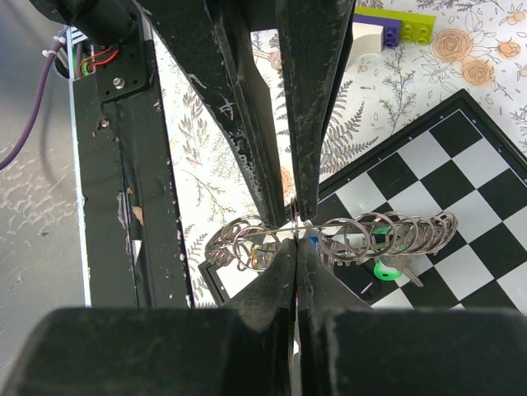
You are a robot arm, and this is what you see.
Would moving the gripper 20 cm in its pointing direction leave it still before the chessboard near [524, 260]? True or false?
false
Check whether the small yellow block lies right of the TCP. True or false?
true
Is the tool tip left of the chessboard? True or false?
true
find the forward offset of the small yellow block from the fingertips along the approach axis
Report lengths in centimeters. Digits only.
28.3
